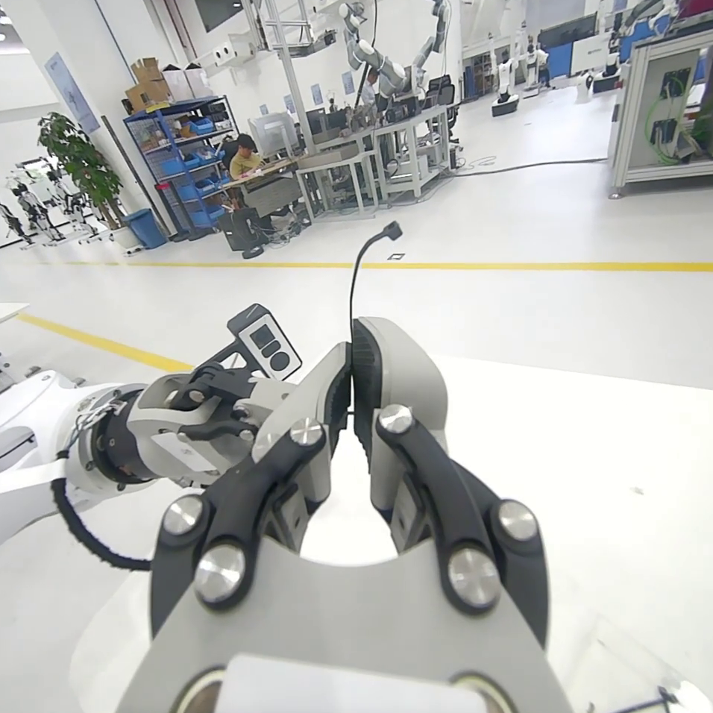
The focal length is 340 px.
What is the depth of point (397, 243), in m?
2.97
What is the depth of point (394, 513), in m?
0.09
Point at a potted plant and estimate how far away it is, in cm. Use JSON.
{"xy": [71, 150], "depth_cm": 437.4}
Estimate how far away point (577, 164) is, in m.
3.46
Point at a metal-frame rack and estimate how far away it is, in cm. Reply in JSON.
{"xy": [709, 83], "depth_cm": 220.8}
